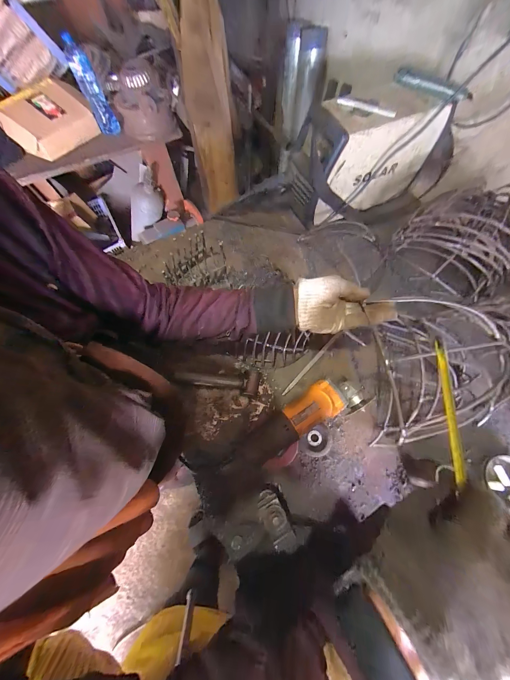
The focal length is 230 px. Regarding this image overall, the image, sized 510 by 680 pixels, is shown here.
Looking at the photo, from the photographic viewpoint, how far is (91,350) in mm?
216

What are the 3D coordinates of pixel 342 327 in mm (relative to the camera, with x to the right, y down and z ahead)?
(139, -20, 366)

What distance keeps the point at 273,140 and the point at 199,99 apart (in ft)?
1.175

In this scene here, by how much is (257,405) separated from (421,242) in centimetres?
51.2

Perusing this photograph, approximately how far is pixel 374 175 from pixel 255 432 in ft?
2.131

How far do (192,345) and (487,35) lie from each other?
0.888 m

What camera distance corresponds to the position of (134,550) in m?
1.028

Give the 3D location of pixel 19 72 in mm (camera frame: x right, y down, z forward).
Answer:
(-816, -925, 800)

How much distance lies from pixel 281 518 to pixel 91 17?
6.187 ft

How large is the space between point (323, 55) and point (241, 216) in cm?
59.3

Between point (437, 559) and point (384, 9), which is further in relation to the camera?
point (384, 9)

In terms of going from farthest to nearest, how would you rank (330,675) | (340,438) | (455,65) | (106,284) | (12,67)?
(12,67)
(455,65)
(340,438)
(106,284)
(330,675)

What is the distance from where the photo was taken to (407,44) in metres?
0.664

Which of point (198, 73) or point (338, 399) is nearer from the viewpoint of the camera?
point (338, 399)

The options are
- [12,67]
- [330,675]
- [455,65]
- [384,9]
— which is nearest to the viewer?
[330,675]

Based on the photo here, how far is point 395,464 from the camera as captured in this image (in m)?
0.451

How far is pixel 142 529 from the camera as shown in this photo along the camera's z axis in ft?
0.814

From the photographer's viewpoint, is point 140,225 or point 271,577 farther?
point 140,225

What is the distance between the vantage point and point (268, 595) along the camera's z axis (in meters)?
0.320

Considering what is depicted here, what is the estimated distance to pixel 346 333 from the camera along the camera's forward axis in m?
0.535

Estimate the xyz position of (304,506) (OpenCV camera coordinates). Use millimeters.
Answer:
(90, 304, 421)

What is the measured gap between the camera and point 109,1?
37.37 inches

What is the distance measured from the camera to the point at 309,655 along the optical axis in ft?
0.586
